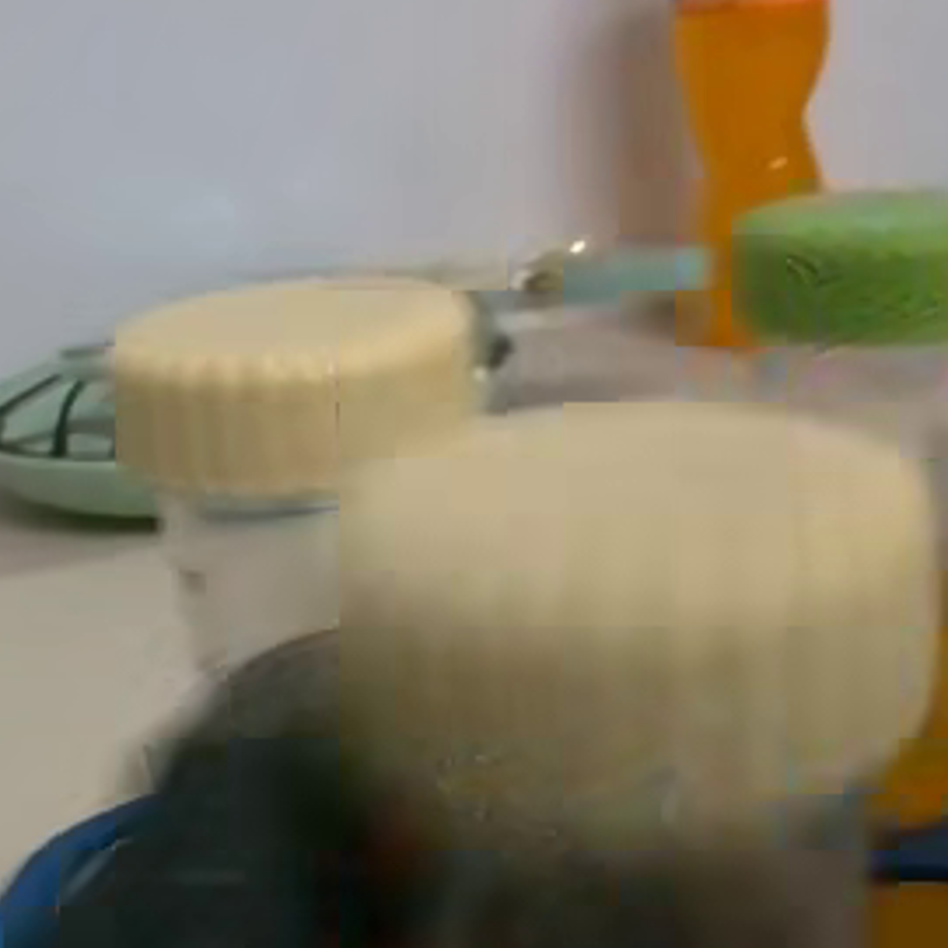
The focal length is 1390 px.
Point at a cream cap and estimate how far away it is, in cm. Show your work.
Location: (257, 393)
Opposite edges: (118, 399), (474, 378)
Size in the image = √((474 - 118)² + (399 - 378)²) = 357 px
Actual size ≈ 3.4 cm
Depth = focal length · actual size / size in the image = 1390 · 3.4 / 357 = 13.2 cm
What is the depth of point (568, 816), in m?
0.073
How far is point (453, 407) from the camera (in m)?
0.136
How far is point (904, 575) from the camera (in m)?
0.080
